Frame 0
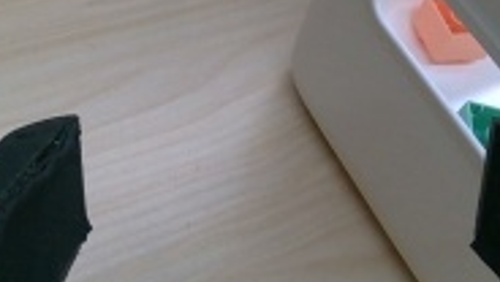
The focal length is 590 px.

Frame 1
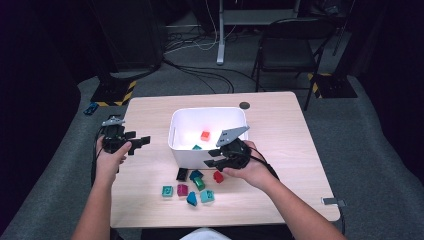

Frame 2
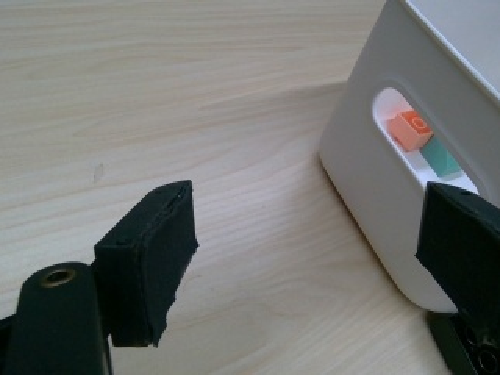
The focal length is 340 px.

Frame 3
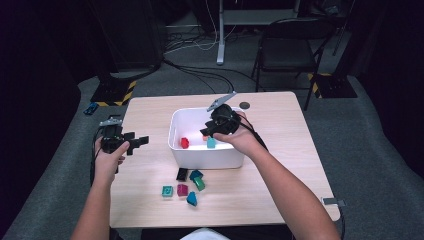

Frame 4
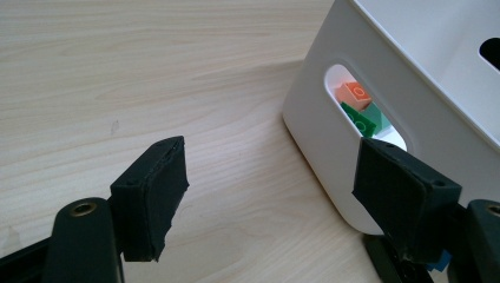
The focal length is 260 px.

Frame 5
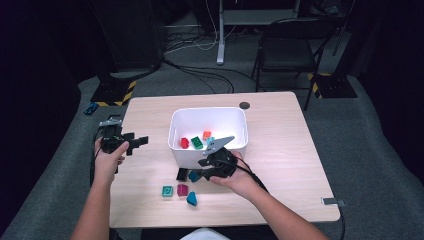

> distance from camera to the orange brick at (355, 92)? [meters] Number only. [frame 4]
0.308
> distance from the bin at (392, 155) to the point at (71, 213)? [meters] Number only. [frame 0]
0.159
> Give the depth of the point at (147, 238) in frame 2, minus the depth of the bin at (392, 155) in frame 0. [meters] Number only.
-0.155
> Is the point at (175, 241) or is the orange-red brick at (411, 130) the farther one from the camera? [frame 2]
orange-red brick at (411, 130)
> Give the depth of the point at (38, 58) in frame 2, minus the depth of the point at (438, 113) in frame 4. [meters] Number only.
0.161
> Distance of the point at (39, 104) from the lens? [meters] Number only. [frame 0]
0.258
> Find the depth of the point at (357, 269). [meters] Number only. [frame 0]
0.252
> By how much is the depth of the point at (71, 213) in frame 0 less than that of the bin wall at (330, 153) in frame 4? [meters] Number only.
0.130
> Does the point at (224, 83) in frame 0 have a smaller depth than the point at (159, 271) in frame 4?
no
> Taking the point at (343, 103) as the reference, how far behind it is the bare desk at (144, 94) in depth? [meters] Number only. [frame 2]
0.067
